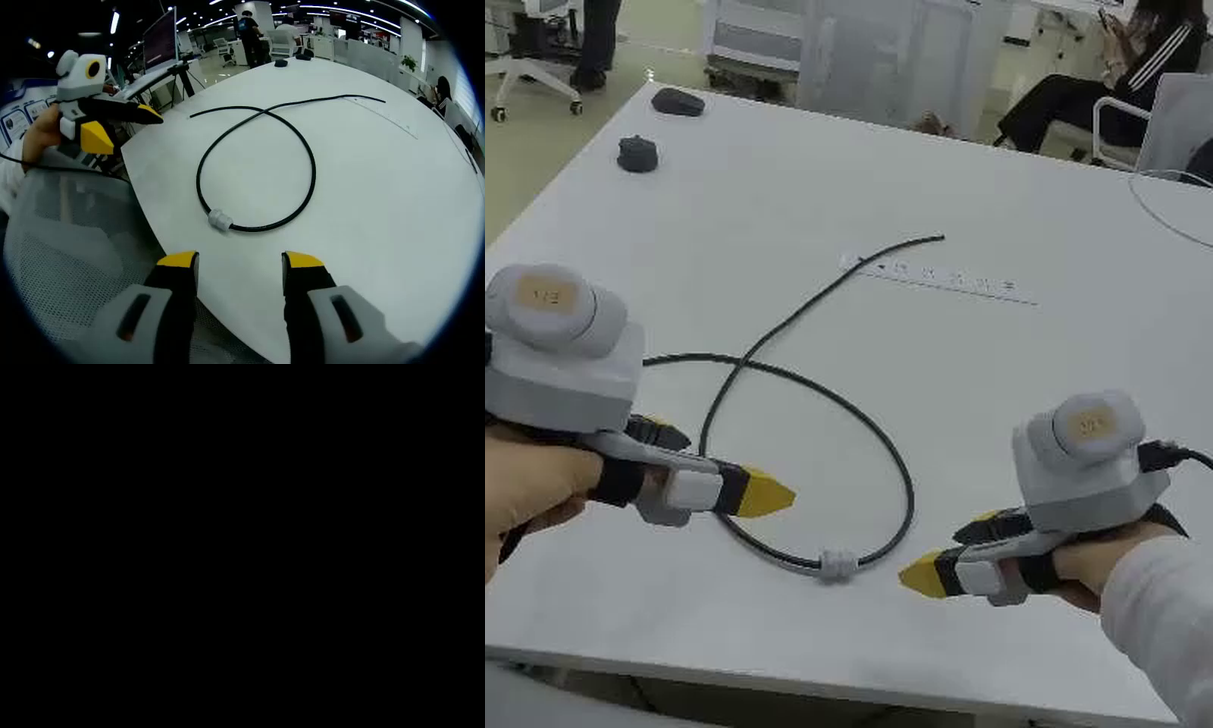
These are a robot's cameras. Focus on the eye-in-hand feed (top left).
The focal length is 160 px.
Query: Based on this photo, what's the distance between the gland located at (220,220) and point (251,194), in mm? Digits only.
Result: 61
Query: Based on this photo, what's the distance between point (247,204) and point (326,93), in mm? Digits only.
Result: 419
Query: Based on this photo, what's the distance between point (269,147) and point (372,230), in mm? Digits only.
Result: 217
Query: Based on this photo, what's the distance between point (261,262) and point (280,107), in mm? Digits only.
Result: 344
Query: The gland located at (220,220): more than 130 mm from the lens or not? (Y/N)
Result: Y
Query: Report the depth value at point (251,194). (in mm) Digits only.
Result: 229
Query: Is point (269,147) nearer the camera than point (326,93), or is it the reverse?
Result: point (269,147)
